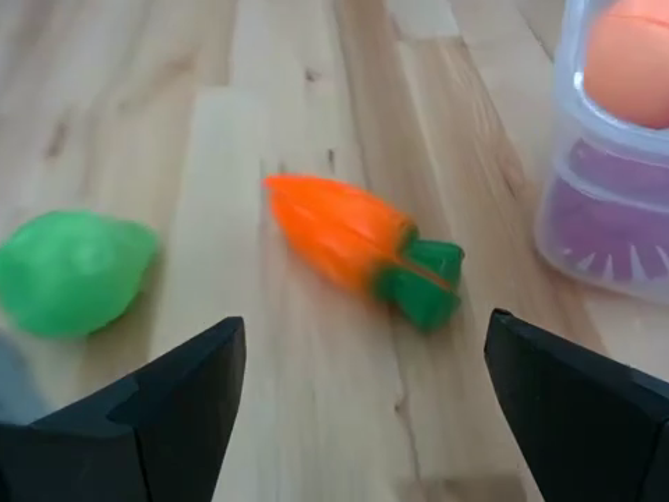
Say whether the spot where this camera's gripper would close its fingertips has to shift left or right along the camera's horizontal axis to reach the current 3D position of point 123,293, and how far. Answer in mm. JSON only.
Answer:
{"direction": "left", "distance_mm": 90}

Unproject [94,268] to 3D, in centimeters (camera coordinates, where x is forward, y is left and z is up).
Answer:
(16.3, 8.9, -0.6)

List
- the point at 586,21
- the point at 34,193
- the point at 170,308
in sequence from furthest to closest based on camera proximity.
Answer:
the point at 34,193
the point at 170,308
the point at 586,21

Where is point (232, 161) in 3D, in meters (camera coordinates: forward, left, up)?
(0.244, 0.056, 0.049)

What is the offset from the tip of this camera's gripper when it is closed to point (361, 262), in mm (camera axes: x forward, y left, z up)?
(53, -3, 16)

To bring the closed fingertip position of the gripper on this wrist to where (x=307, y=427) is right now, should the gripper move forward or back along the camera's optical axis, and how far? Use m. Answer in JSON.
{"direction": "forward", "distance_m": 0.049}

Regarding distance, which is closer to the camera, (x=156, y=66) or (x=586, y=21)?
(x=586, y=21)

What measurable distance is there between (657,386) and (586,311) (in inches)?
4.72

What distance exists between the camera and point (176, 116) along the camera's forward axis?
27.1 cm

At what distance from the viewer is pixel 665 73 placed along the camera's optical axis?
15.2 cm

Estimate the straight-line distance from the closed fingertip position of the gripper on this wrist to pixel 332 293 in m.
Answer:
0.081

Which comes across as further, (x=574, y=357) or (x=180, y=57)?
(x=180, y=57)

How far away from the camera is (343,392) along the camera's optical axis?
0.541 ft

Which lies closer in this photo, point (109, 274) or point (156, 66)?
point (109, 274)

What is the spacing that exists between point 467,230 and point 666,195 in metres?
0.087

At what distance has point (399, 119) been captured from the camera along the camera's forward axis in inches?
10.04

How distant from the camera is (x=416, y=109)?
0.259 metres

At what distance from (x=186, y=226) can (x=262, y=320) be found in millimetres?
68

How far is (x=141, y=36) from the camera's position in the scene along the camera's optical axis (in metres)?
0.333

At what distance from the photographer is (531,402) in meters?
0.087

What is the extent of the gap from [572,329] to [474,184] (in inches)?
3.23

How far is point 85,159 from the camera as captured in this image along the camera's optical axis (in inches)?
9.95

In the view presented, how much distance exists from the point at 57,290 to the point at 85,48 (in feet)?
0.834

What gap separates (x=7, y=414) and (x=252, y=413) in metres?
0.092

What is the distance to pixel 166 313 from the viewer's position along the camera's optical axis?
189 millimetres

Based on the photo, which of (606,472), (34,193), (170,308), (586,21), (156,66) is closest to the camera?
(606,472)

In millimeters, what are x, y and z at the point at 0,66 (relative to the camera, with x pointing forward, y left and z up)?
(323, 246, 136)
